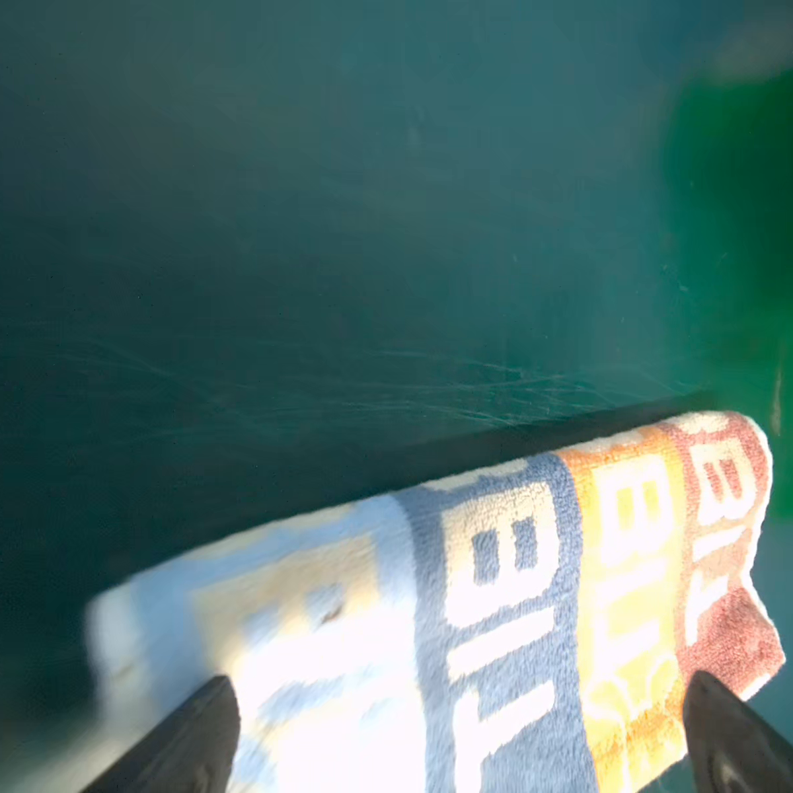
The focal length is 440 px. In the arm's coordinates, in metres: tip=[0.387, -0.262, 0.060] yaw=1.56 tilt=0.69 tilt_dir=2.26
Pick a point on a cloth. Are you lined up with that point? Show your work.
Cloth: at (493, 590)
Where the gripper would land if it went straight down: (404, 613)
Error right in the picture ≈ 0.029 m
Error up in the picture ≈ -0.001 m
Picture right, in the arm's axes = (cos(yaw), sin(yaw)) = (cos(1.56), sin(1.56)) = (0.011, 1.000)
Picture up, in the arm's axes = (-sin(yaw), cos(yaw)) = (-1.000, 0.011)
Move = error right · picture right + error up · picture up = 0.029 · (0.011, 1.000) + (-0.001) · (-1.000, 0.011) = (0.001, 0.029) m
New position = tip + move = (0.387, -0.262) + (0.001, 0.029) = (0.388, -0.233) m
Length of the move = √(0.001² + 0.029²) = 0.029 m
Lined up (within 0.02 m)? 0.029 ≥ 0.02, so no
